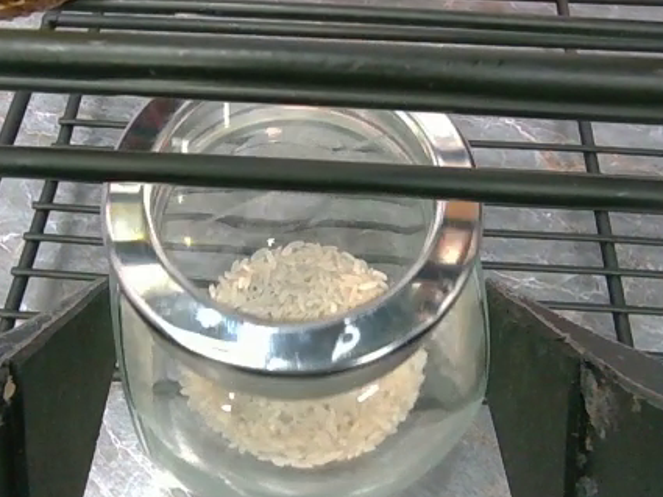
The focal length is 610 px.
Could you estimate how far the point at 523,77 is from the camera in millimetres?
62

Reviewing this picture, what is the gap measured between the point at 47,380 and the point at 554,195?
0.089 metres

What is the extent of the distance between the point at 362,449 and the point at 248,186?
0.193 ft

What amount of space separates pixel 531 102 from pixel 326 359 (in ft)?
0.172

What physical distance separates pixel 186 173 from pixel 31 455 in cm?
5.5

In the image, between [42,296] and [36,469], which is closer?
[36,469]

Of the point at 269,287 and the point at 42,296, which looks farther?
the point at 42,296

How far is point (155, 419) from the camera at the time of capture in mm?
122

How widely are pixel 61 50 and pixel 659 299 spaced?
229 mm

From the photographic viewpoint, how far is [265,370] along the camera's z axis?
97 millimetres

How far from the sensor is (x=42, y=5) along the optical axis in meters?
0.095

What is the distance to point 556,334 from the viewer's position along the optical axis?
0.354 feet

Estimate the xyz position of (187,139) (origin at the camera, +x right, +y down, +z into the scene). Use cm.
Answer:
(-2.8, -2.1, 11.7)

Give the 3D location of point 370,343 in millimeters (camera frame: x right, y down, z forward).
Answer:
(6, 15, 100)

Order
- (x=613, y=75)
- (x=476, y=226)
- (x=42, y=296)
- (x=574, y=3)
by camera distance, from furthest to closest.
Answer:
(x=574, y=3) → (x=42, y=296) → (x=476, y=226) → (x=613, y=75)

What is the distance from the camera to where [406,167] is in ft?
0.289

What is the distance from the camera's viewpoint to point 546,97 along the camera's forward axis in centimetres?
6.3

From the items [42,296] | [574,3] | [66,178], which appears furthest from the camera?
[574,3]

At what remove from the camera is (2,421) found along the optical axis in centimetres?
9.0

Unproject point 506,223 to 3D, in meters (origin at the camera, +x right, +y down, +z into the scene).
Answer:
(0.069, -0.010, 0.244)

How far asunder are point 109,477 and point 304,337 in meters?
0.136

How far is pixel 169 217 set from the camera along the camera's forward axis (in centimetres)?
12.1

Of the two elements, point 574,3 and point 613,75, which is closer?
point 613,75
